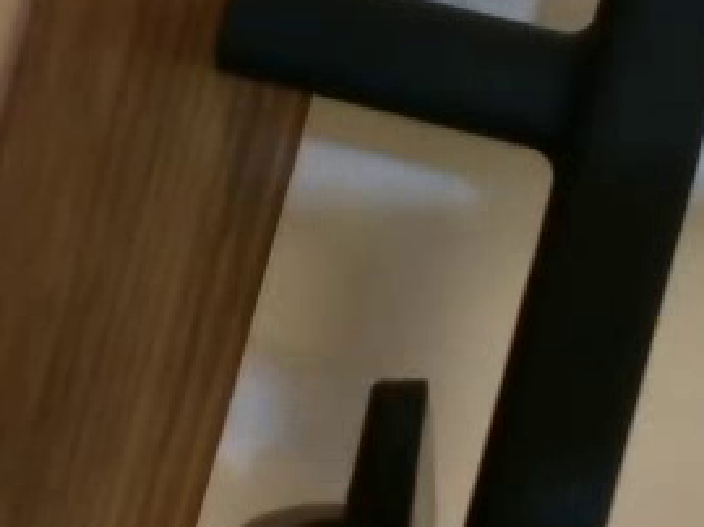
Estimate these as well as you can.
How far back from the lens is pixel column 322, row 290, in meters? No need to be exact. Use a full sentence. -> Pixel column 322, row 290 has a depth from the camera of 0.24 meters.
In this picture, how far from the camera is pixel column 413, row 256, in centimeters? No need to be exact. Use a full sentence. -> Looking through the camera, pixel column 413, row 256 is about 24 centimeters away.
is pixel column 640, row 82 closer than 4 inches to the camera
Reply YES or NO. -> NO
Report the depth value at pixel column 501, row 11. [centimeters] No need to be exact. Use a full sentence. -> Measured from the camera, pixel column 501, row 11 is 24 centimeters away.
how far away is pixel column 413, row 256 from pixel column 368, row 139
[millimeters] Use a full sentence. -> The distance of pixel column 368, row 139 from pixel column 413, row 256 is about 19 millimeters.
